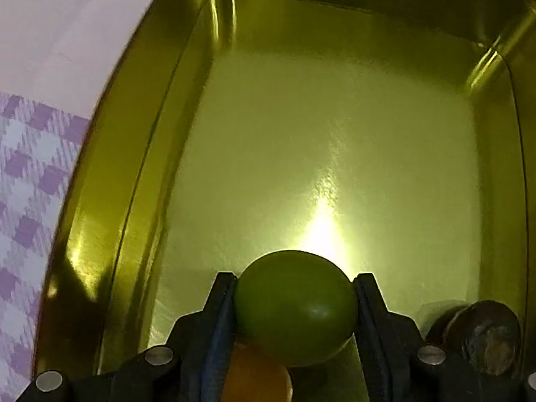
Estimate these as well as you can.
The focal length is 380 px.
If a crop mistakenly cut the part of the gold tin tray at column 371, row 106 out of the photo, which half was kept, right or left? left
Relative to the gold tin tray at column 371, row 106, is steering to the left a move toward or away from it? away from
